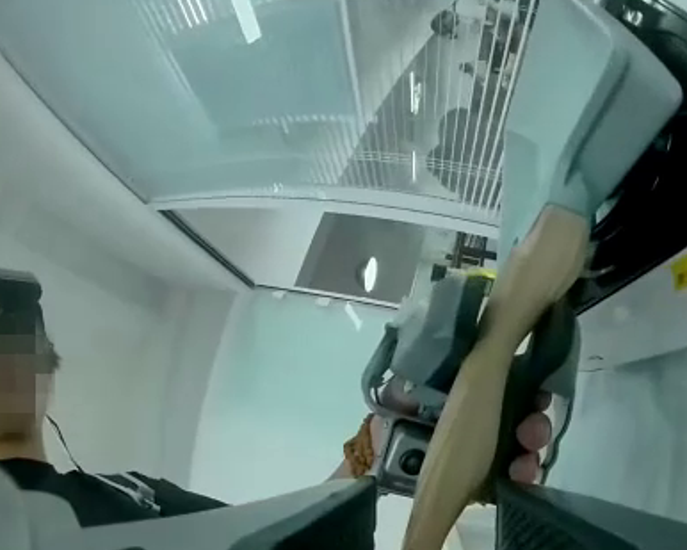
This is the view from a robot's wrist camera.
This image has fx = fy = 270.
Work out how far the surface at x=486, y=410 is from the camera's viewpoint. 7.2 centimetres.
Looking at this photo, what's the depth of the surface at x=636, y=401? 11.2 centimetres.
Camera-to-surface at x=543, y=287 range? 7.7 centimetres.
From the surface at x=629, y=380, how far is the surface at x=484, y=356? 19.9 centimetres.
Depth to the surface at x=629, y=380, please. 12.9 centimetres.
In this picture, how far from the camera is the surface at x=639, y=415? 10.3 centimetres.
